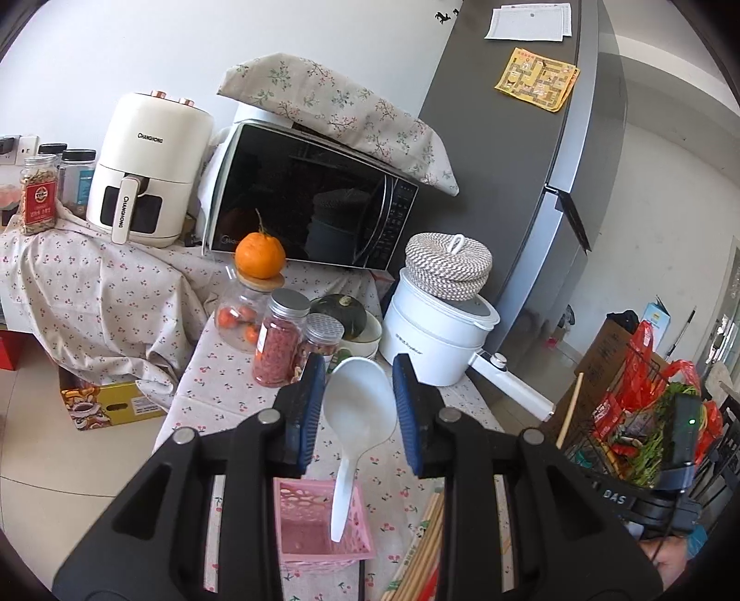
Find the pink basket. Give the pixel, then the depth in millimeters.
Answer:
(319, 531), 220 millimeters

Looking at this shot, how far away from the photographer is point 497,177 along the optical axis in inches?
26.28

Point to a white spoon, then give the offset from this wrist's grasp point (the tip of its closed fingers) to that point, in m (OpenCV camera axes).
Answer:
(358,411), offset (0.001, 0.028, 0.008)

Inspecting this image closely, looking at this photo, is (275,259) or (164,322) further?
(164,322)

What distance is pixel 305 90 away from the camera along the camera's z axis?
0.393 m

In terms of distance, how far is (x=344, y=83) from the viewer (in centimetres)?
42.6

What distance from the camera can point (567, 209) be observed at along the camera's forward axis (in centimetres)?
56.7

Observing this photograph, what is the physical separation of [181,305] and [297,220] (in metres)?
0.294

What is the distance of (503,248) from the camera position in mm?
660

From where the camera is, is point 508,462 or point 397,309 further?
point 397,309

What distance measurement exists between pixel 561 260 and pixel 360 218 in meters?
0.605

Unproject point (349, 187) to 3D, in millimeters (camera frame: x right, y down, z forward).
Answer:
(-16, -217, 573)

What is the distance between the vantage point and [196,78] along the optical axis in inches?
19.76

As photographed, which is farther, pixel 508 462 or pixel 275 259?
pixel 275 259

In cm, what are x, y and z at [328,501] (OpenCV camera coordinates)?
(-2.7, 19.3, 20.7)

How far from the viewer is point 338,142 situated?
51.0 centimetres

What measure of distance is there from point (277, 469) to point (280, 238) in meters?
0.526

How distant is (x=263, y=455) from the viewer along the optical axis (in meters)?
0.061

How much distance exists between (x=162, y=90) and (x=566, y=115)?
105.4cm
